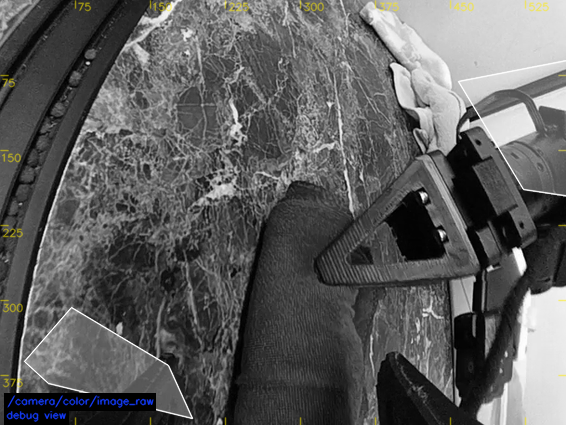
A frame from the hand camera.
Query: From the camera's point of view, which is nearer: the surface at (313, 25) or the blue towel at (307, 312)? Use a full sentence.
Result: For the surface at (313, 25) versus the blue towel at (307, 312), closer to the camera is the blue towel at (307, 312).
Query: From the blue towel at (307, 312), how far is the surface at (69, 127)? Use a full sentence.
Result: The distance of the blue towel at (307, 312) from the surface at (69, 127) is about 14.1 centimetres.
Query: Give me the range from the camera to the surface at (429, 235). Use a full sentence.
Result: From the viewpoint of this photo, the surface at (429, 235) is 15.1 centimetres away.
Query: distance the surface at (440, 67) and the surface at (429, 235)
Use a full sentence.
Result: The vector from the surface at (440, 67) to the surface at (429, 235) has a length of 51.7 centimetres.
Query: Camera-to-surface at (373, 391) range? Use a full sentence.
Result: The camera is separated from the surface at (373, 391) by 22.7 centimetres.
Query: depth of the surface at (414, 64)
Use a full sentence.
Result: The surface at (414, 64) appears at a camera distance of 47.2 centimetres.
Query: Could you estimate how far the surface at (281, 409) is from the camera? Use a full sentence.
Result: Along the camera's viewing axis, the surface at (281, 409) is 11.8 centimetres out.
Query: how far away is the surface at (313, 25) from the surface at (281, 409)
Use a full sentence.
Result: From the surface at (281, 409) to the surface at (313, 25) it is 33.7 centimetres.
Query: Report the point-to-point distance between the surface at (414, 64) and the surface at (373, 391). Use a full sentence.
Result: The estimated distance from the surface at (373, 391) to the surface at (414, 64) is 49.1 centimetres.
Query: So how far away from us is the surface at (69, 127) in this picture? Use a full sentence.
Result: The photo places the surface at (69, 127) at a depth of 12.0 centimetres.
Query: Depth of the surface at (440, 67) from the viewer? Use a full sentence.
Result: The distance between the lens and the surface at (440, 67) is 51.5 centimetres.
